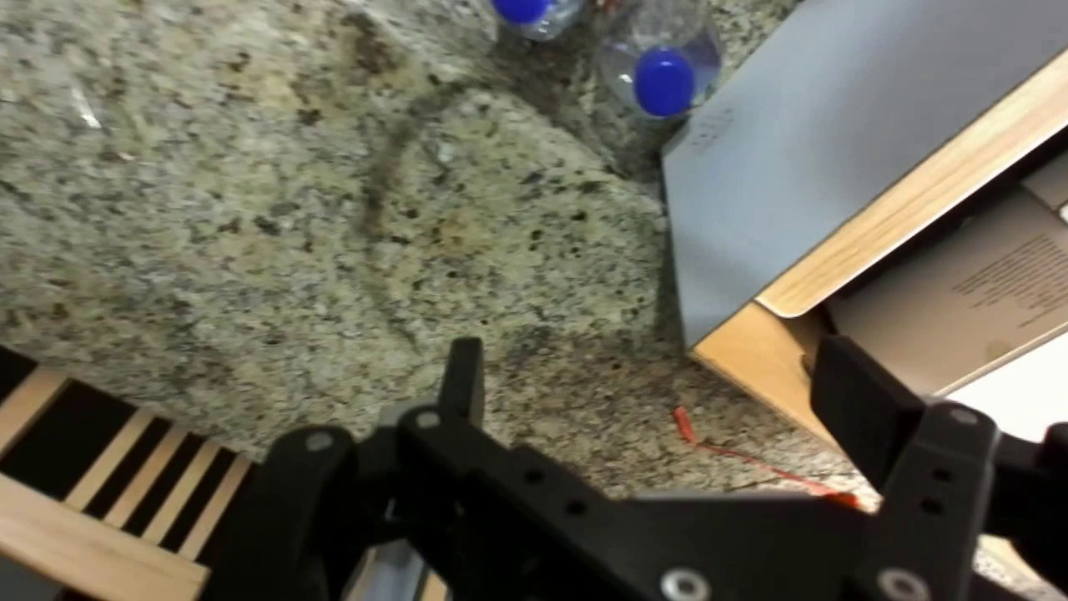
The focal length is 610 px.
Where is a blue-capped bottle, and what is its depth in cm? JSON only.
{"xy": [662, 51], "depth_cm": 30.7}
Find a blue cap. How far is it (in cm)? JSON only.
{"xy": [665, 84], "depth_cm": 30.6}
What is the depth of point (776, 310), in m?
0.401
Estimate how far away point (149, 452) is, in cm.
77.1
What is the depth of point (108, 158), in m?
0.440
